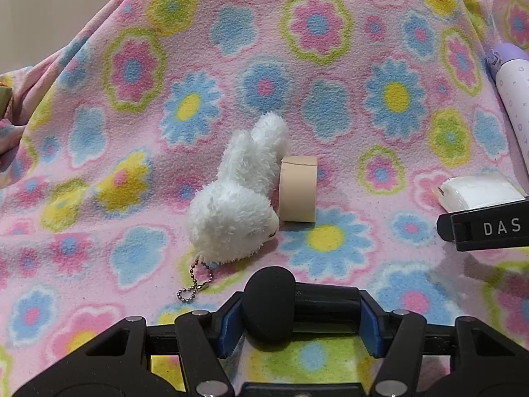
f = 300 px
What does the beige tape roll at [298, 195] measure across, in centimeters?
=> 2.5 centimeters
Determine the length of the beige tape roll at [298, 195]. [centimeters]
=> 4.6 centimeters
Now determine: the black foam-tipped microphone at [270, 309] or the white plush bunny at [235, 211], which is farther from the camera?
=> The white plush bunny
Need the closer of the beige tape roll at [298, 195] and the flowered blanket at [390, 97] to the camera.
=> The beige tape roll
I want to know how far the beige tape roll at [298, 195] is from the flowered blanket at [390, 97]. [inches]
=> 5.6 inches
